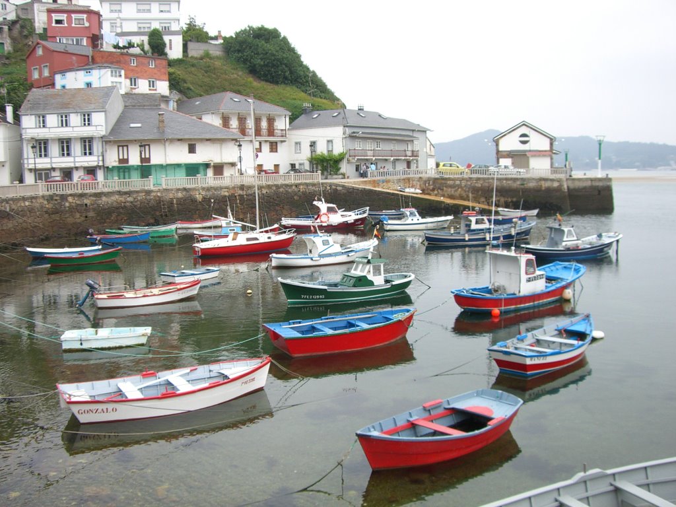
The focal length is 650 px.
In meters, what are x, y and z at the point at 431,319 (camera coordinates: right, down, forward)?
(3.74, 2.63, 25.91)

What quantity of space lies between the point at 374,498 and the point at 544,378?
27.2ft

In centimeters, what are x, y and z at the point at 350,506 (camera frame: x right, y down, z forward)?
(24, 493, 1263)

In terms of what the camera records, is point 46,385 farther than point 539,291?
No

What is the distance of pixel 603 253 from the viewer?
39.2 meters

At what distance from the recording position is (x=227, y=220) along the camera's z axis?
46.7 meters

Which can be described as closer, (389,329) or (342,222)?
(389,329)

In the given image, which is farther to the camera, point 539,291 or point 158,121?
point 158,121

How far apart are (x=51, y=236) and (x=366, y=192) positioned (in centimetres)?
2762

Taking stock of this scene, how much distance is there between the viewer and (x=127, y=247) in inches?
1790

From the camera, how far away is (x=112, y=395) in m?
16.5

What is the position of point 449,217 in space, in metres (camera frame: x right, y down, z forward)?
(9.34, -3.02, 54.28)

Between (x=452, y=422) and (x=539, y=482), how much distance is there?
2.27m

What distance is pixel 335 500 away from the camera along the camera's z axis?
12.8 metres

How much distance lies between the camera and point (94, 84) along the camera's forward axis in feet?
211

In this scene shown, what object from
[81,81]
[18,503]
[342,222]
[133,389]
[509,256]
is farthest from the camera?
[81,81]

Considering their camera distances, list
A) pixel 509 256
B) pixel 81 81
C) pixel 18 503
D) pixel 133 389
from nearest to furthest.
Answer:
pixel 18 503 < pixel 133 389 < pixel 509 256 < pixel 81 81

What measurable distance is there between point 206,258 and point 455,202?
29.8 m

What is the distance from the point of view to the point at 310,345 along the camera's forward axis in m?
20.8

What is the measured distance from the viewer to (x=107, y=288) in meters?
32.1

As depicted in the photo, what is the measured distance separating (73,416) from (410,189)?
165ft

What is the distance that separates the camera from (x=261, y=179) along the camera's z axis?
57438 mm

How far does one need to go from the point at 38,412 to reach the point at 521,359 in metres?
13.2
